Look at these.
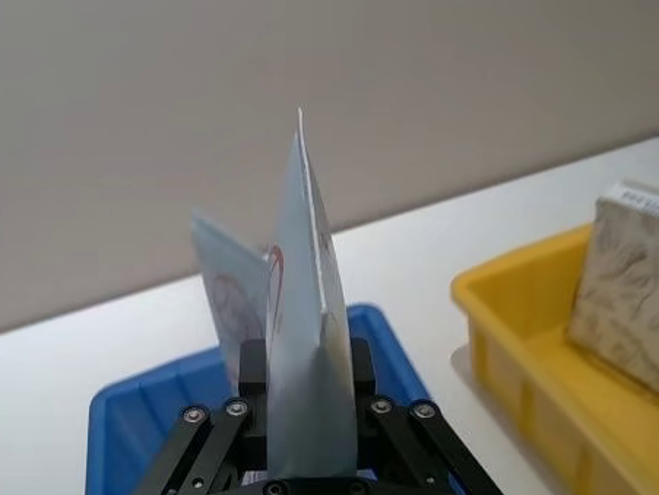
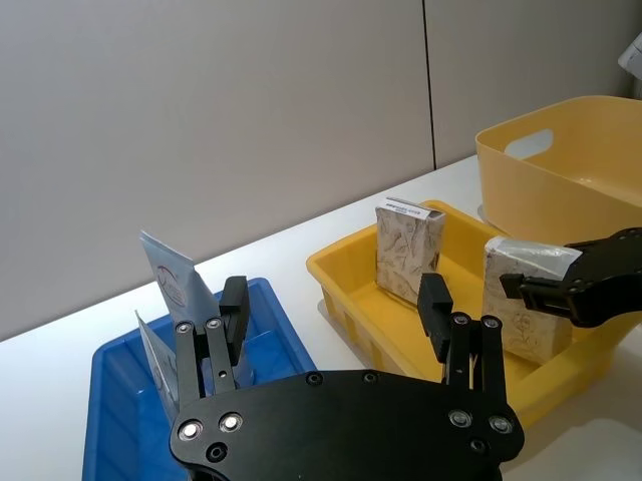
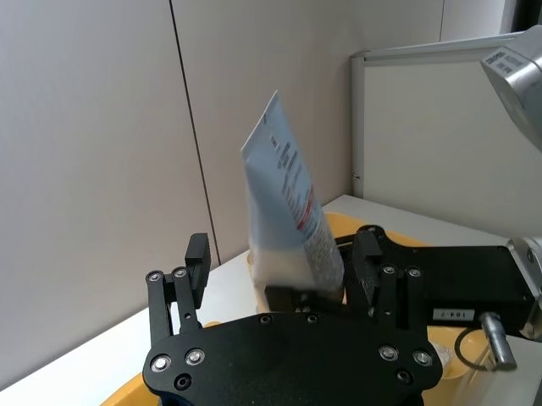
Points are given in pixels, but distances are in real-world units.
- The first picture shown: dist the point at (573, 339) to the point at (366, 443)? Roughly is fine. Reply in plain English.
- I get 0.27 m.
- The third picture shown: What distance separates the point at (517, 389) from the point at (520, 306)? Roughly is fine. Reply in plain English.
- approx 0.36 m
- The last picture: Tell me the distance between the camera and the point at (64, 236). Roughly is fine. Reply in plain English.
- I'd say 0.46 m.
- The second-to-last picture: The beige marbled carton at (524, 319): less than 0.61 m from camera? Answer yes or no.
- Yes.
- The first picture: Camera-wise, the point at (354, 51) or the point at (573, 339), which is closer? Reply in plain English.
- That's the point at (573, 339).
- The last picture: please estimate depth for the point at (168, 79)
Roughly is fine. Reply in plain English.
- Its depth is about 0.50 m.
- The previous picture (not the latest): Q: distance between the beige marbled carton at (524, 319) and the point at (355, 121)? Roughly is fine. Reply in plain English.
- Best guess: 0.40 m.
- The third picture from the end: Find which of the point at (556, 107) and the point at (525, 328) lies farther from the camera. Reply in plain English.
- The point at (556, 107) is deeper.
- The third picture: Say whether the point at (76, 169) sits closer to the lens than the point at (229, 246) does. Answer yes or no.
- Yes.
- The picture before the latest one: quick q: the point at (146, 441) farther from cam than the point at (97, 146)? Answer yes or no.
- No.
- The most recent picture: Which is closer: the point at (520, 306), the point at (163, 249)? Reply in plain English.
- the point at (520, 306)
